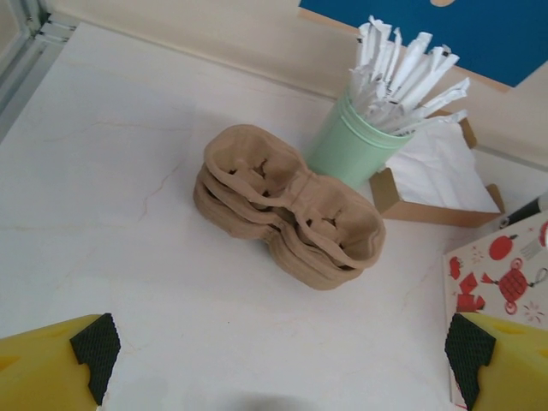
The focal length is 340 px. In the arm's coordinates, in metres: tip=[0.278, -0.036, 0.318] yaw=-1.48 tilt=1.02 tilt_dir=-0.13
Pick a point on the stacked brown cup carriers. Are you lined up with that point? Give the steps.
Stacked brown cup carriers: at (287, 205)
Spot straight below the gripper: (184, 384)
Gap right in the image ≈ 0.074 m
Gap up in the image ≈ 0.157 m
Image right, in the arm's axes = (cos(yaw), sin(yaw)) = (cos(-1.48), sin(-1.48)) = (0.091, -0.996)
Image up, in the arm's axes = (-sin(yaw), cos(yaw)) = (0.996, 0.091)
Move = gap right · image right + gap up · image up = 0.074 · (0.091, -0.996) + 0.157 · (0.996, 0.091) = (0.163, -0.059) m
Target = tip + move = (0.278, -0.036) + (0.163, -0.059) = (0.441, -0.095) m
Distance to move = √(0.163² + (-0.059)²) = 0.173 m
Lined up (within 0.02 m)? 0.173 ≥ 0.02, so no
